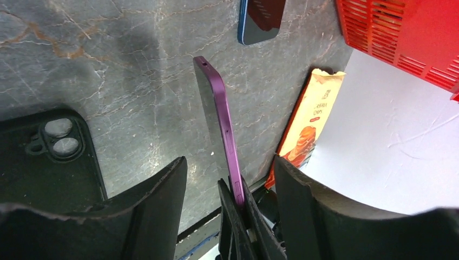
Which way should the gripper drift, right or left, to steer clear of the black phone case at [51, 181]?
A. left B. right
B. right
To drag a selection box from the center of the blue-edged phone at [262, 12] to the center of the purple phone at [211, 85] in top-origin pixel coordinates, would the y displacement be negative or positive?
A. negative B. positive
B. positive
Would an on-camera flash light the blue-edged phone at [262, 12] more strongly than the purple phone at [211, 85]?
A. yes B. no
B. no
